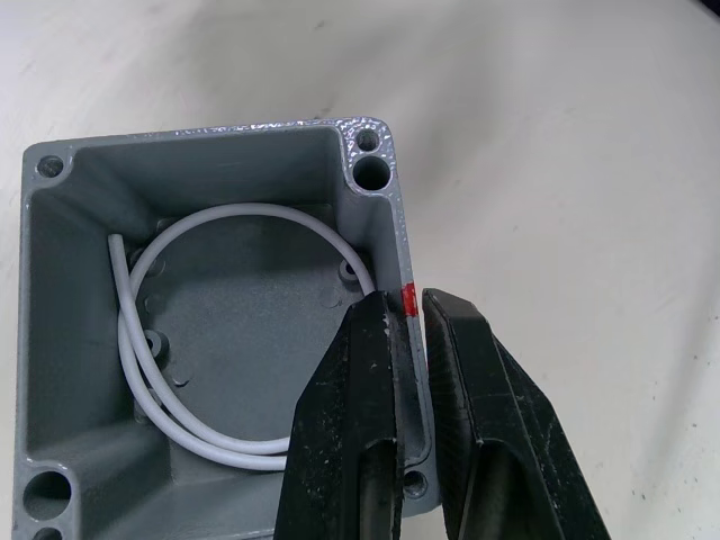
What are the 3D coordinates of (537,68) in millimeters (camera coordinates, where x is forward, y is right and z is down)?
(154, 62, -70)

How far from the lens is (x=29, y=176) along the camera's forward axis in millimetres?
83

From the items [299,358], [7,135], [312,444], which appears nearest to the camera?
[312,444]

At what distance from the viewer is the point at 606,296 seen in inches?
5.49

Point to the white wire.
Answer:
[172, 396]

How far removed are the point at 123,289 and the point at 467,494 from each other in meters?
0.086

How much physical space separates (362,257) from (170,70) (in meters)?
0.103

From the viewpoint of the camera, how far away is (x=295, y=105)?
0.151m

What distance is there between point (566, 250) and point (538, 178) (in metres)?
0.025

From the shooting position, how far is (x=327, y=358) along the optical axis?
0.253ft

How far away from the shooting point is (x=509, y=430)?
0.060m

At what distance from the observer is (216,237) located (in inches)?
4.53

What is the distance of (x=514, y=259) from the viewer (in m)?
0.140

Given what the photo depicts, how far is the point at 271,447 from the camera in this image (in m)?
0.100

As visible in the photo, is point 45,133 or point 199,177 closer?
point 199,177

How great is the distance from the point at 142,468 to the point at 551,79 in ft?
0.553

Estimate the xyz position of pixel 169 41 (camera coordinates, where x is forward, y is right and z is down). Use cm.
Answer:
(15.6, -6.9, -8.1)

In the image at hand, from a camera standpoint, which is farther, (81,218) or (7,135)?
(7,135)
